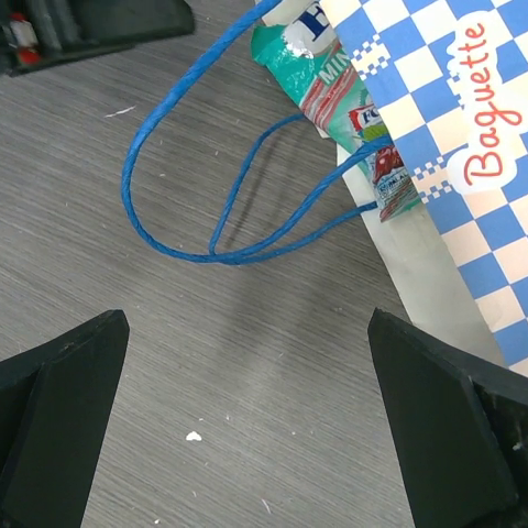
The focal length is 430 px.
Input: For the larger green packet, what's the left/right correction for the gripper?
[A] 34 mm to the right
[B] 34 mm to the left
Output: A
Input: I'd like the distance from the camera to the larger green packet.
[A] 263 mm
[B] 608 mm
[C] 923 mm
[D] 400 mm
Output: A
